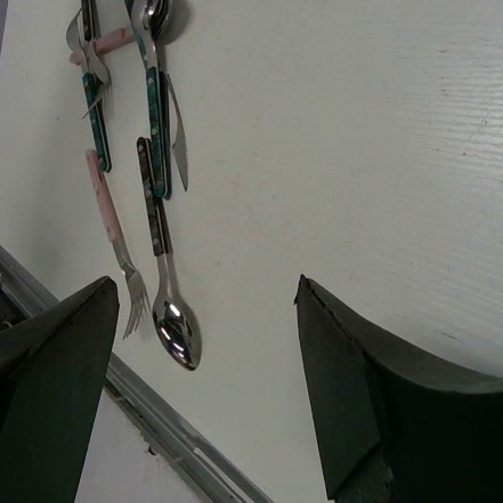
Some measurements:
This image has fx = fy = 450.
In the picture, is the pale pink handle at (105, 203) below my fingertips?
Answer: No.
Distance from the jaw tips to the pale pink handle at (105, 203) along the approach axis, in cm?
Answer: Approximately 22.9 cm.
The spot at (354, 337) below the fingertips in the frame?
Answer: Yes.
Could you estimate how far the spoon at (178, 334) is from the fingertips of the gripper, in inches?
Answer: Roughly 8.9 in.
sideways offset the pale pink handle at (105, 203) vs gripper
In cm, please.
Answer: From here, 11.7 cm to the left.
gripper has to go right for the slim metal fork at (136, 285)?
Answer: No.
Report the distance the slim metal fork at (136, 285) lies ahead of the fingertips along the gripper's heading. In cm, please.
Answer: 14.5 cm forward.
